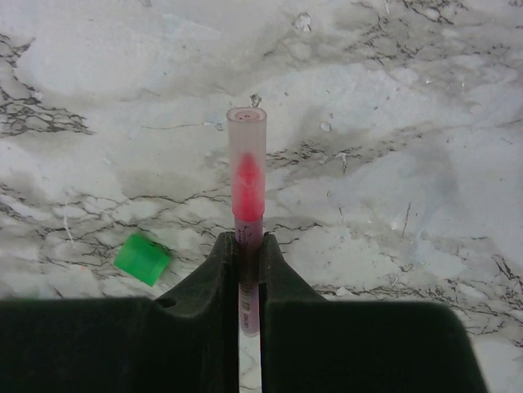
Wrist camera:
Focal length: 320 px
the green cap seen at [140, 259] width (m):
0.03
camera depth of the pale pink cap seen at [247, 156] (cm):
10
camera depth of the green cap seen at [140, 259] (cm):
21
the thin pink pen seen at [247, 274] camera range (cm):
13
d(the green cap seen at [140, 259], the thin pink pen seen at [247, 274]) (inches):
4
